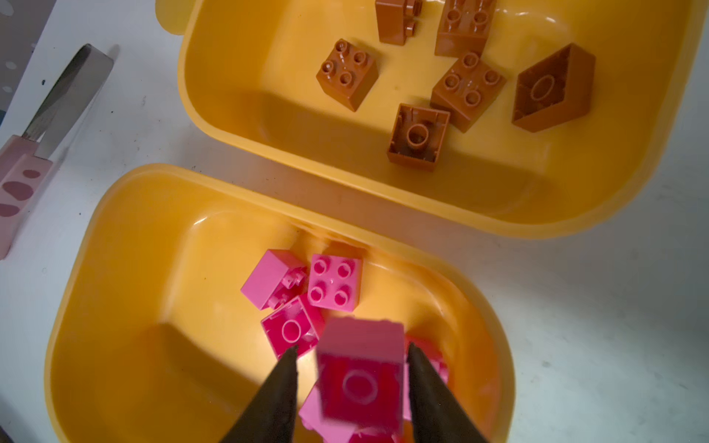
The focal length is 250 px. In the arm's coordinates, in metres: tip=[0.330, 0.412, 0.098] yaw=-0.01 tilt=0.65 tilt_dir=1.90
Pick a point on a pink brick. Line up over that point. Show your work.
Pink brick: at (360, 375)
Where the gripper would land: (353, 360)
Gap right in the picture ≈ 0.004 m
Gap up in the picture ≈ -0.002 m
Picture right, in the arm's axes = (cos(yaw), sin(yaw)) = (cos(-0.01), sin(-0.01)) = (1.000, -0.010)
Picture up, in the arm's axes = (-sin(yaw), cos(yaw)) = (0.010, 1.000)
Move = gap right × picture right + gap up × picture up = 0.004 × (1.000, -0.010) + (-0.002) × (0.010, 1.000) = (0.004, -0.002) m
Target = tip + move = (0.330, 0.412) + (0.004, -0.002) = (0.334, 0.410) m
Length of the move = √(0.004² + (-0.002)²) = 0.004 m
Lined up before the move (within 0.02 m)? 0.004 < 0.02, so yes
